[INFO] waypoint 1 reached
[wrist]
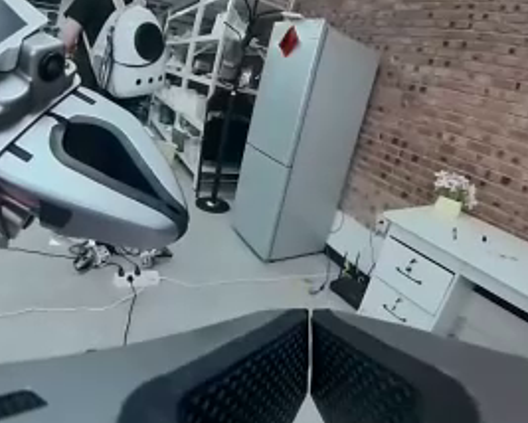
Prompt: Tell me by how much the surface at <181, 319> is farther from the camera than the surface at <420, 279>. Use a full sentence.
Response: Relative to the surface at <420, 279>, the surface at <181, 319> is further back by 0.39 m.

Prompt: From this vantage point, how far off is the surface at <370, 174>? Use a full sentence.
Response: The scene depth at the surface at <370, 174> is 1.95 m.

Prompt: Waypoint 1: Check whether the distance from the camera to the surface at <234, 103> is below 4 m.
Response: yes

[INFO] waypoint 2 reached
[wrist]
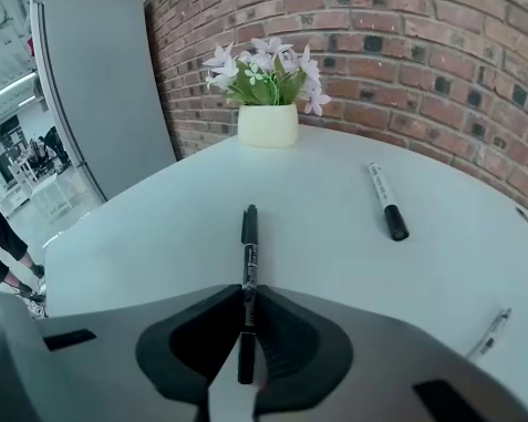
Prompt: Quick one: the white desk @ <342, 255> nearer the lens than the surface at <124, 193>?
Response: yes

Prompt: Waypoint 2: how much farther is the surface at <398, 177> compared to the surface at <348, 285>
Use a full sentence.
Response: The surface at <398, 177> sits deeper in the scene than the surface at <348, 285>, by 0.12 m.

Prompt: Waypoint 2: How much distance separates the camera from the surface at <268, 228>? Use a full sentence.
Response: Seen from the camera, the surface at <268, 228> lies at a depth of 0.17 m.

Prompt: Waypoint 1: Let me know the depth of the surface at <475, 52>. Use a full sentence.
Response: The scene depth at the surface at <475, 52> is 1.23 m.

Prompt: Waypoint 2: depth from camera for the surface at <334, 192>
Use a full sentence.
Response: The depth of the surface at <334, 192> is 0.21 m.

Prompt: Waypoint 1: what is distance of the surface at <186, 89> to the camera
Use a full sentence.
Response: The surface at <186, 89> has a depth from the camera of 3.27 m.

